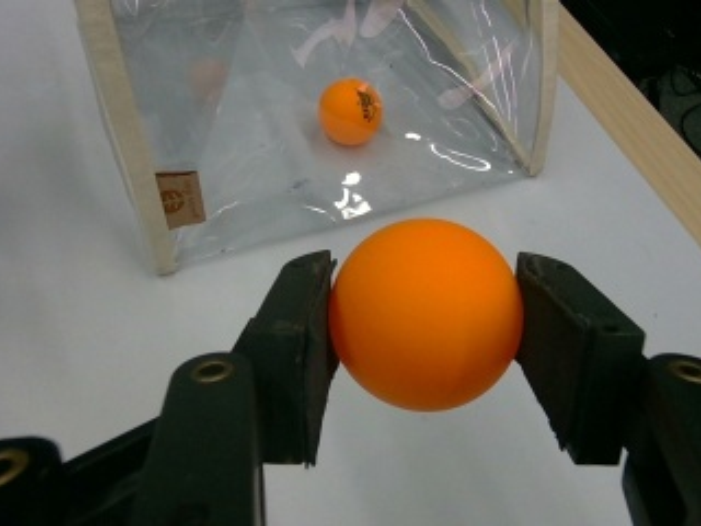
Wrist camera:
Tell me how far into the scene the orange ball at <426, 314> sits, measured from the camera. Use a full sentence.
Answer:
The orange ball at <426, 314> sits 73 mm from the camera.
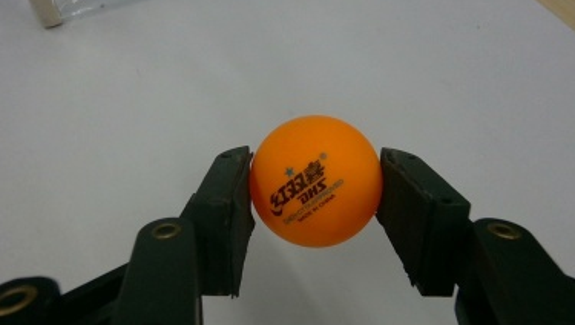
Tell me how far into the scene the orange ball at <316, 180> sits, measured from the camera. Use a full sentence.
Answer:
The orange ball at <316, 180> sits 73 mm from the camera.
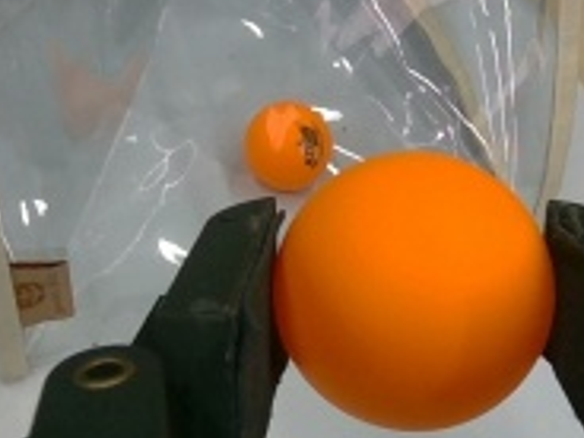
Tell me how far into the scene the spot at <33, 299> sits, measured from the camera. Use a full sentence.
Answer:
The spot at <33, 299> sits 242 mm from the camera.
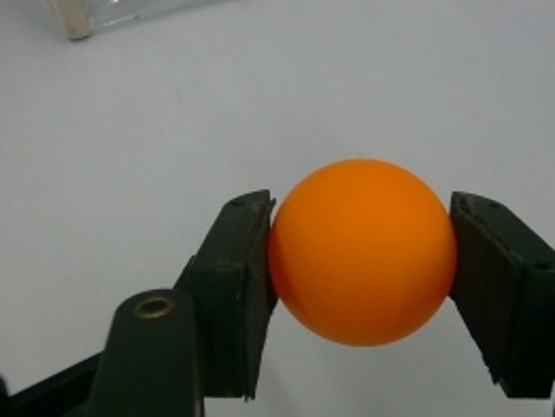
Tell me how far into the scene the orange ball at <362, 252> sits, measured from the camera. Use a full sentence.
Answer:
The orange ball at <362, 252> sits 74 mm from the camera.
